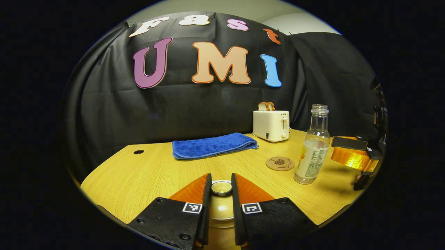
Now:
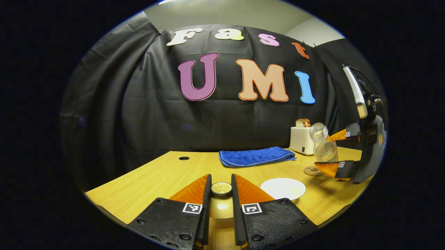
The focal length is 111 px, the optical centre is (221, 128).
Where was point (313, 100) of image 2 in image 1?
[279, 84]
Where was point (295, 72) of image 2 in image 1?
[261, 55]
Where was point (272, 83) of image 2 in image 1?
[231, 65]
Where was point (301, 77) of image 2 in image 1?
[267, 60]
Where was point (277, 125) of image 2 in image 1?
[238, 109]
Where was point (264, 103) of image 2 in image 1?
[221, 86]
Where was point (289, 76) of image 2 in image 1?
[253, 58]
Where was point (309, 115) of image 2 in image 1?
[275, 99]
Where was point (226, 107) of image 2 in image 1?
[179, 93]
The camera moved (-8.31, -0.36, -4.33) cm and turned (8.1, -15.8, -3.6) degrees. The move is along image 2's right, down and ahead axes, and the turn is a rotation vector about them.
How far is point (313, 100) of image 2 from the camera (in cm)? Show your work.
In image 1: (279, 84)
Lens distortion: too large to triangulate
Depth: about 60.9 cm
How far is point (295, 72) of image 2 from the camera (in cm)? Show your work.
In image 1: (261, 55)
Lens distortion: too large to triangulate
Depth: about 60.9 cm
